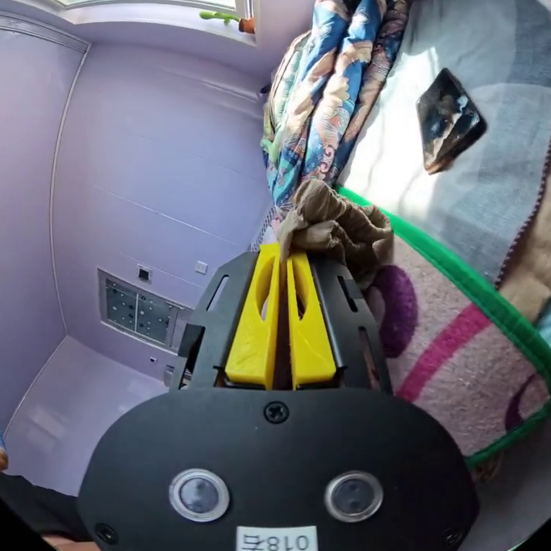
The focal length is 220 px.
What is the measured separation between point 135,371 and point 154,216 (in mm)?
1979

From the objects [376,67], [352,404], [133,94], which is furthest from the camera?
[133,94]

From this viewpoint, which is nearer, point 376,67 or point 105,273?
point 376,67

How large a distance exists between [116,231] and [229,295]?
176.4 cm

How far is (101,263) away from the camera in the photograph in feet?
4.893

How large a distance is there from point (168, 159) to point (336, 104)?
3.821 feet

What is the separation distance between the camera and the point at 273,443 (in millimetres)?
43

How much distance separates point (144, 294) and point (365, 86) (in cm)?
197.5

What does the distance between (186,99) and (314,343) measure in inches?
59.49

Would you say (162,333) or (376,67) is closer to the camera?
(376,67)

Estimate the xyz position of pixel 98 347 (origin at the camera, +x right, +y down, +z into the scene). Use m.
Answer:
(-2.073, 0.922, 2.026)

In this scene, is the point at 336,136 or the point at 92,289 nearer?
the point at 336,136

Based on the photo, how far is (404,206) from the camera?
9.65 inches

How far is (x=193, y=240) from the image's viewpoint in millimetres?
1449

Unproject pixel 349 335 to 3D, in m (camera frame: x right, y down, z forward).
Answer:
(0.025, 0.021, 0.072)

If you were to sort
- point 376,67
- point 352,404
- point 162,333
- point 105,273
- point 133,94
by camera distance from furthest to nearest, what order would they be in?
point 162,333 → point 105,273 → point 133,94 → point 376,67 → point 352,404

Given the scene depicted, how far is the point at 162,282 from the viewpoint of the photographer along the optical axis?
1618 millimetres

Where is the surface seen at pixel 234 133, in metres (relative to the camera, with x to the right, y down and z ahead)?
(-0.251, -0.840, 1.116)

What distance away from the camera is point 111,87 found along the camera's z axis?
0.837m

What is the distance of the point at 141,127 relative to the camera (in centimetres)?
102.5

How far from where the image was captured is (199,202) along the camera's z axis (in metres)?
1.314

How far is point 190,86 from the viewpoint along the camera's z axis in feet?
3.087

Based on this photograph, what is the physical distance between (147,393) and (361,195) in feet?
9.214
